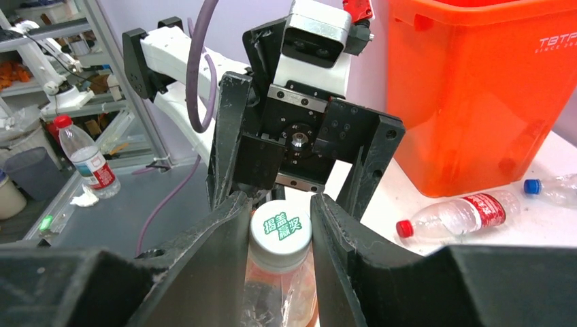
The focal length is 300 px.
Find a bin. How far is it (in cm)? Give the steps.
Pixel: (30, 168)
Endpoints: (19, 185), (53, 162)
Apparent span = sqrt((53 - 19)**2 + (185 - 162)**2) = 41 px
Real span ~ 28.4 cm
Depth = focal length * real span / apparent span = 300 * 28.4 / 41 = 207.8 cm
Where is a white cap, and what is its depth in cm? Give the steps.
Pixel: (281, 226)
Endpoints: (278, 272), (282, 200)
Apparent span = sqrt((282 - 278)**2 + (272 - 200)**2) = 72 px
Real span ~ 3.3 cm
Depth = focal length * real span / apparent span = 300 * 3.3 / 72 = 13.8 cm
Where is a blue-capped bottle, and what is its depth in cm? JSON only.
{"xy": [554, 190], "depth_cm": 57.7}
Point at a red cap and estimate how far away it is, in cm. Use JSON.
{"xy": [405, 231], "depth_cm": 52.8}
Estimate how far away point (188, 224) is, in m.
0.661
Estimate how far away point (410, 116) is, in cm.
60.2
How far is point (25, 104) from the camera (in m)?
2.292
